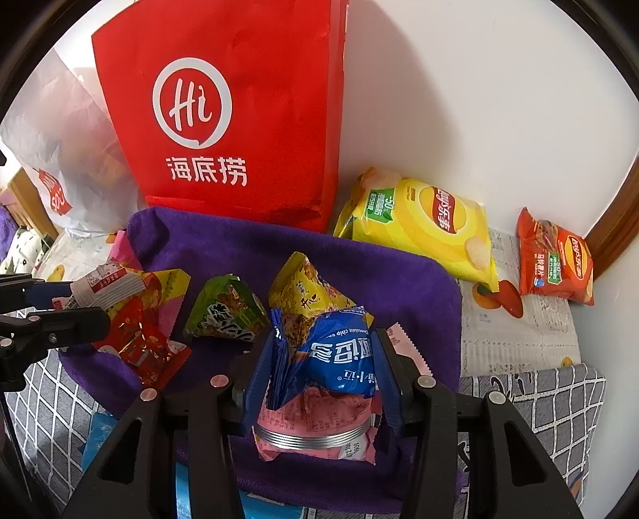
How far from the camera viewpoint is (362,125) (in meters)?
0.233

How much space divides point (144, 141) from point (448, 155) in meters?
0.326

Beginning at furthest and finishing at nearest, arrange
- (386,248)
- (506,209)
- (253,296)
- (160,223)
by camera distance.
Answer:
(506,209) → (160,223) → (386,248) → (253,296)

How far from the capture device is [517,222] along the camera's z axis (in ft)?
0.923

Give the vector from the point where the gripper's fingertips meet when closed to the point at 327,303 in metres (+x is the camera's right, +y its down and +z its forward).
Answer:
(0.001, -0.016, 0.032)

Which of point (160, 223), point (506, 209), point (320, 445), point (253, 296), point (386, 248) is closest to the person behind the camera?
point (320, 445)

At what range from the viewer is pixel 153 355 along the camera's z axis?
143mm

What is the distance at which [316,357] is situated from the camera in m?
0.105

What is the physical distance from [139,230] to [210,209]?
0.313 feet

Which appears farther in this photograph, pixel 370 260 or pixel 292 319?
pixel 370 260

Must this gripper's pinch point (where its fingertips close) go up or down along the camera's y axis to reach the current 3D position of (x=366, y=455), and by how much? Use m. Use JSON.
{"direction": "down", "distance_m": 0.080}

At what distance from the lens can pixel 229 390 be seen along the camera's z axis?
7.2 centimetres

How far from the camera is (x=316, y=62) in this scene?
10.3 cm

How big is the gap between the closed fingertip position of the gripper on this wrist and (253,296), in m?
0.058

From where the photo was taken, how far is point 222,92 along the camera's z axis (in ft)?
0.413

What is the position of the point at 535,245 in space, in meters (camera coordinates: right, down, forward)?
(0.273, -0.034, 0.230)

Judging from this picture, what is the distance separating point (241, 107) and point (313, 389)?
0.188 m

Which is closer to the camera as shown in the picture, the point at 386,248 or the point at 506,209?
the point at 386,248

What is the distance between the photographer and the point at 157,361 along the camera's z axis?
0.146 m

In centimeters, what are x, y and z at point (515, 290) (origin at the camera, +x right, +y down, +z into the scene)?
(23.8, 2.3, 23.9)

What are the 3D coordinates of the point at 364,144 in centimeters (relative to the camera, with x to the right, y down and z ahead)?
(4.6, -14.6, 25.2)

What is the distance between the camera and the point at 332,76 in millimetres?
122

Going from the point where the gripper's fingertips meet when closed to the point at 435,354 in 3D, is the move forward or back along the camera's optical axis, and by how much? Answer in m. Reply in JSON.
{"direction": "forward", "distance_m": 0.035}

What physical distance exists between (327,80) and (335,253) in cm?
14.3

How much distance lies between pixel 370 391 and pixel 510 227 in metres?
0.343

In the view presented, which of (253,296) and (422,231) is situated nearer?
(253,296)

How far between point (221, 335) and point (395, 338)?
133 millimetres
